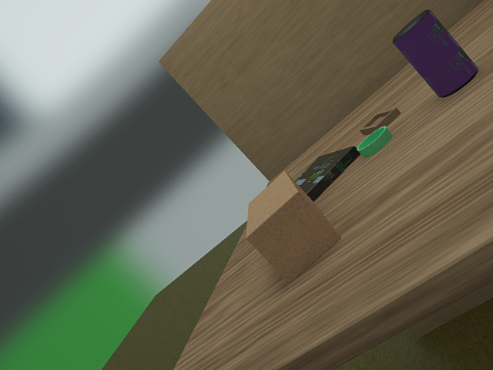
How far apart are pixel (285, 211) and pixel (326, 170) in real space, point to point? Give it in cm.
27.6 centimeters

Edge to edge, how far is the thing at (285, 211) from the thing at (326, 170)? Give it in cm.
1.7 centimeters

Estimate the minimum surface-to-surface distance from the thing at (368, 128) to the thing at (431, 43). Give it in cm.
10.1 centimeters

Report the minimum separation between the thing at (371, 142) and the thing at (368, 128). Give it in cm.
4.1 centimeters

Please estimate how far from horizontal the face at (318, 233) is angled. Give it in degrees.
90 degrees

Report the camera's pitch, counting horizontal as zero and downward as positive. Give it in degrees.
6 degrees

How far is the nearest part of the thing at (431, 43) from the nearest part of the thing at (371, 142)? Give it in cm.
8.9 centimeters

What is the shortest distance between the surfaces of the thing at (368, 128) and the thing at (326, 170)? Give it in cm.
5.9 centimeters

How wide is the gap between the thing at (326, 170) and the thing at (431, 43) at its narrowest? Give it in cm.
15.8 centimeters

